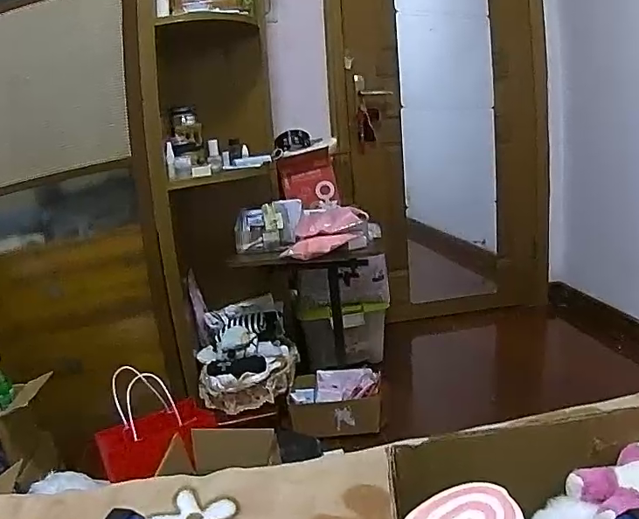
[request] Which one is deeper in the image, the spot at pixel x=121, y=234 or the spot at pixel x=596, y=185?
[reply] spot at pixel x=596, y=185
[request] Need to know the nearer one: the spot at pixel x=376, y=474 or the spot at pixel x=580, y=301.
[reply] spot at pixel x=376, y=474
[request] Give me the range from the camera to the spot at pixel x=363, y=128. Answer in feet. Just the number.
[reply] 6.5
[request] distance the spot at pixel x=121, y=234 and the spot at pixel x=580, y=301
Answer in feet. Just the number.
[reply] 5.7
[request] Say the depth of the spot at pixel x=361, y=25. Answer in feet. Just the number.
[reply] 6.2
